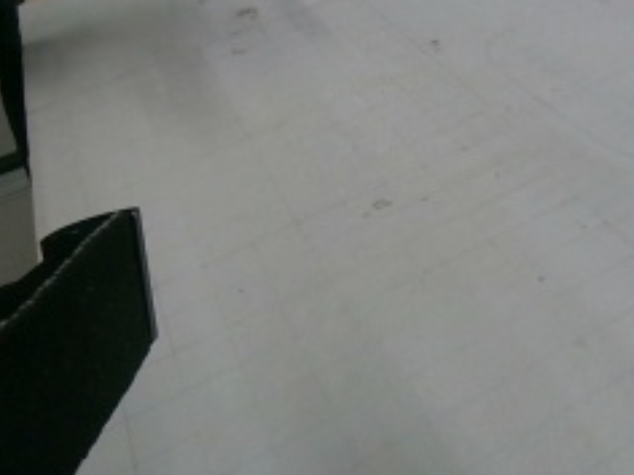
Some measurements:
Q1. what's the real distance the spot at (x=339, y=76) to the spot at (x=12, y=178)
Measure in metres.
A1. Just about 1.306 metres.

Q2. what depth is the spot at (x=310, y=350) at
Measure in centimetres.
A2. Somewhere near 23.5 centimetres.

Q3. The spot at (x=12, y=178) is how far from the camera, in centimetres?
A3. I'd estimate 144.0 centimetres.

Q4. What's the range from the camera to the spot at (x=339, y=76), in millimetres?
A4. Around 362 millimetres.

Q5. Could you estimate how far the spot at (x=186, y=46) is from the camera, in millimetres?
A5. Around 423 millimetres.

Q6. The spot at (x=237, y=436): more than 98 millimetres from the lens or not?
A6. yes

